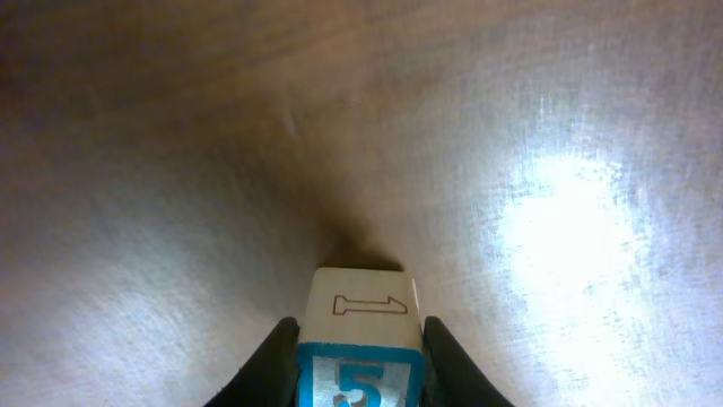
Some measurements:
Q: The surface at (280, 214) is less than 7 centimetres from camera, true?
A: No
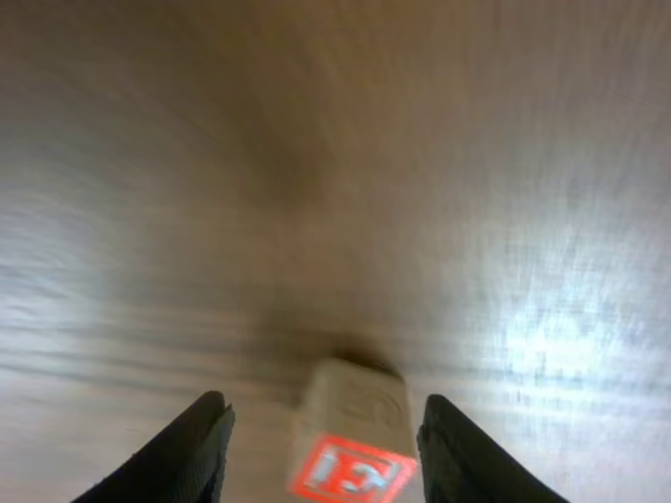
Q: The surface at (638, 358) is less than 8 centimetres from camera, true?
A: No
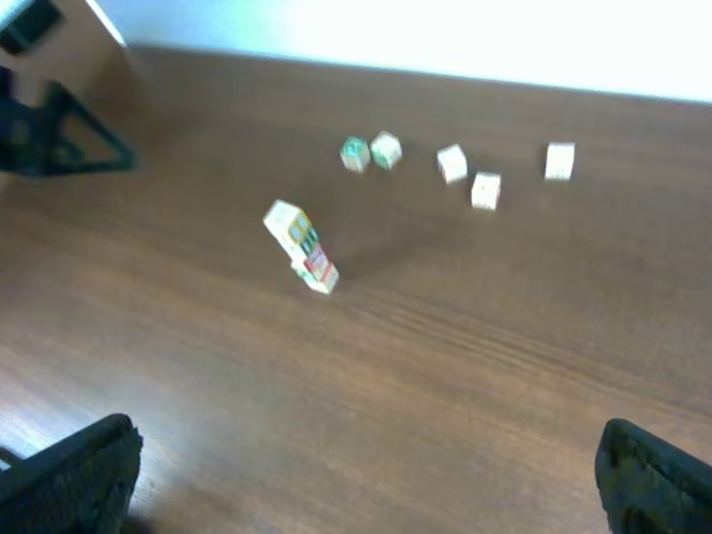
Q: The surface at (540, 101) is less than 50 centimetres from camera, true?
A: No
